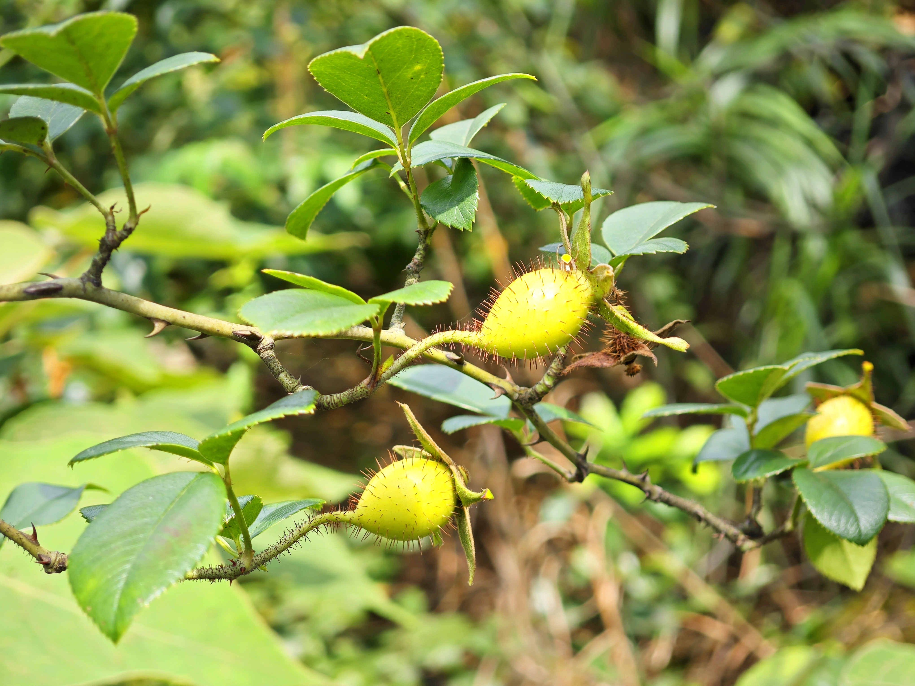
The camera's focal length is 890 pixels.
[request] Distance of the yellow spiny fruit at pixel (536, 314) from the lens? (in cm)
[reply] Roughly 23.9 cm from the viewpoint.
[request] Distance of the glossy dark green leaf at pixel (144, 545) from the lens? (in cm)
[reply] Roughly 20.2 cm from the viewpoint.
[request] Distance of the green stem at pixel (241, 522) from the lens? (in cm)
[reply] Roughly 23.0 cm from the viewpoint.
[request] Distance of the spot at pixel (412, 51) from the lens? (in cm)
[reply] Roughly 23.1 cm from the viewpoint.
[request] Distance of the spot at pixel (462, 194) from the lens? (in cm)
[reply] Roughly 25.5 cm from the viewpoint.
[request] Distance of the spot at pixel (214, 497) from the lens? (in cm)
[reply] Roughly 21.2 cm from the viewpoint.
